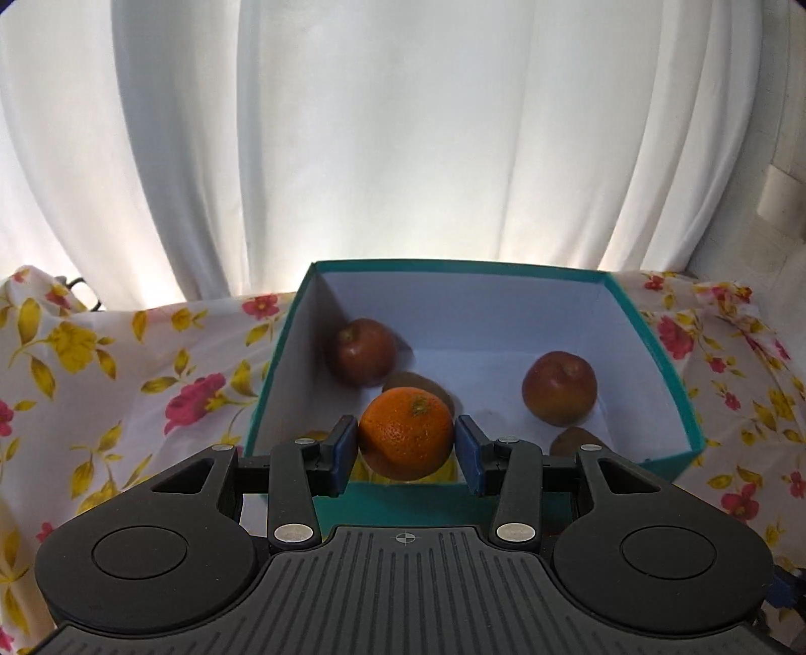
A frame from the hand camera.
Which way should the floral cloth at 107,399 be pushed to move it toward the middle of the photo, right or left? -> right
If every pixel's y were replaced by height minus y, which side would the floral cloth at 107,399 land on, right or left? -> left
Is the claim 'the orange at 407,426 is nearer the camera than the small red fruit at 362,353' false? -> no
